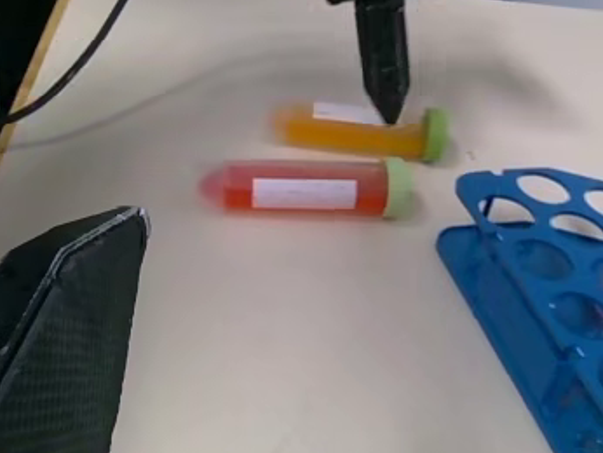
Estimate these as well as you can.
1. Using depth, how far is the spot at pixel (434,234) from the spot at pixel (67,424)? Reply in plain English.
The estimated distance from the spot at pixel (67,424) to the spot at pixel (434,234) is 12.8 inches.
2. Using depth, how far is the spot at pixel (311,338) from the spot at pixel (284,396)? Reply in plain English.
The estimated distance from the spot at pixel (284,396) to the spot at pixel (311,338) is 1.3 inches.
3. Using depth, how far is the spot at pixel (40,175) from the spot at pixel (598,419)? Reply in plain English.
The estimated distance from the spot at pixel (598,419) to the spot at pixel (40,175) is 11.8 inches.
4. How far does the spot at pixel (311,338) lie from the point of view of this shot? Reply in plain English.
The spot at pixel (311,338) sits 12.4 inches from the camera.
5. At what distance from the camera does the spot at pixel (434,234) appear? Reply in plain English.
Along the camera's viewing axis, the spot at pixel (434,234) is 15.1 inches out.
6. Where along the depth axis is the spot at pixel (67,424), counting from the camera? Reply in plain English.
The estimated depth of the spot at pixel (67,424) from the camera is 2.9 inches.
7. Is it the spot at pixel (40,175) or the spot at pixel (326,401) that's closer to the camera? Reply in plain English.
From the camera's viewpoint, the closer of the spot at pixel (40,175) and the spot at pixel (326,401) is the spot at pixel (326,401).
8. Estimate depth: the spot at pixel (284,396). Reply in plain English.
The spot at pixel (284,396) sits 11.4 inches from the camera.
